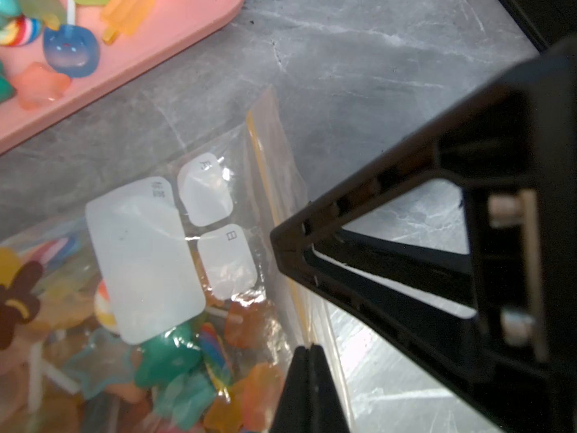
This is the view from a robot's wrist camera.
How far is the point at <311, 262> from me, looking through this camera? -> 9.3 centimeters or so.
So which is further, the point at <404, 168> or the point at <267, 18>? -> The point at <267, 18>, it's more distant.
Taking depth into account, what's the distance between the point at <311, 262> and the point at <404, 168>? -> It comes to 4.4 centimeters.
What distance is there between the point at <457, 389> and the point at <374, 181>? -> I'd say 5.1 centimeters.
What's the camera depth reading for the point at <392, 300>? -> Around 7.8 centimeters.
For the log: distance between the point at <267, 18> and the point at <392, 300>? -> Estimated: 16.0 centimeters.
